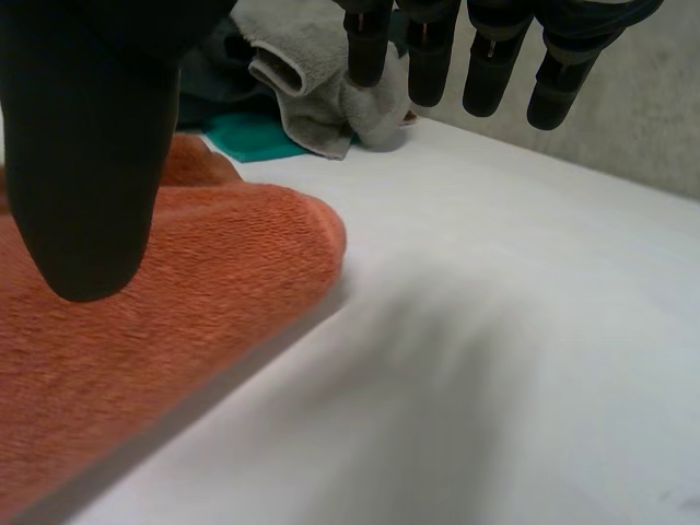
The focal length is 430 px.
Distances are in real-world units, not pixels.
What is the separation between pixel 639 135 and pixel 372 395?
571 millimetres

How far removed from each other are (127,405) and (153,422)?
0.081 ft

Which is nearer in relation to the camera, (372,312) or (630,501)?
(630,501)

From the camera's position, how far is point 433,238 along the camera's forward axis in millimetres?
335

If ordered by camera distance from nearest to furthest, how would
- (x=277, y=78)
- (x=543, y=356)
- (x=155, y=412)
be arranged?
(x=155, y=412), (x=543, y=356), (x=277, y=78)

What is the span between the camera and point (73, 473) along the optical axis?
0.14 m

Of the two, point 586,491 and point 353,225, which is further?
point 353,225

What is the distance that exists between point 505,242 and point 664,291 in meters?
0.12

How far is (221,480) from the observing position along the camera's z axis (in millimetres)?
155

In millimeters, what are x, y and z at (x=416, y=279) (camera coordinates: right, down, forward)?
(46, 13, 282)

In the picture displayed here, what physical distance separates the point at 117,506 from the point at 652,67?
683 millimetres

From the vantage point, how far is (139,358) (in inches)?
6.14

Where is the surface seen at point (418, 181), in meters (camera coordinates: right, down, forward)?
(0.074, -0.080, 0.444)

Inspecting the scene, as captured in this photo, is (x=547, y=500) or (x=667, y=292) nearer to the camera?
(x=547, y=500)

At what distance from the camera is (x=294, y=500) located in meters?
0.15

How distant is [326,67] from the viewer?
40.9cm

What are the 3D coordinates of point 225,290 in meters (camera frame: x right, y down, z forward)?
(-0.051, 0.013, 0.181)

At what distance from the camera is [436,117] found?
28.72 inches

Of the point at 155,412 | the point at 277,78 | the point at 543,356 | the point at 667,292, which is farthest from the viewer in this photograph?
the point at 277,78

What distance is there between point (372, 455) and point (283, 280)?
0.08m

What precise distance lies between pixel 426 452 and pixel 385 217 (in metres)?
0.21

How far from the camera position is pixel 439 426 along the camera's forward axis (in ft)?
0.61

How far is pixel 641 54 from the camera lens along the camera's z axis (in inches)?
21.03
